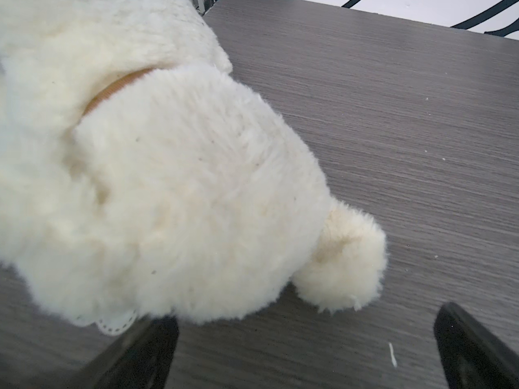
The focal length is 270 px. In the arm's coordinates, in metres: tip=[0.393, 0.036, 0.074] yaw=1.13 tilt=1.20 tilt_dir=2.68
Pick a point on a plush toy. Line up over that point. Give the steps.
Plush toy: at (122, 183)
Going straight down, the gripper lands at: (291, 355)
Offset right in the picture ≈ -0.056 m
Offset up in the picture ≈ 0.025 m
Picture right, in the arm's axes = (cos(yaw), sin(yaw)) = (cos(1.13), sin(1.13)) = (0.427, 0.904)
Picture up, in the arm's axes = (-sin(yaw), cos(yaw)) = (-0.904, 0.427)
Move = offset right × picture right + offset up × picture up = -0.056 × (0.427, 0.904) + 0.025 × (-0.904, 0.427) = (-0.047, -0.040) m
Target = tip + move = (0.393, 0.036) + (-0.047, -0.040) = (0.346, -0.004) m
Distance to move = √((-0.047)² + (-0.040)²) = 0.062 m
Already lined up (within 0.02 m)? 0.062 ≥ 0.02, so no
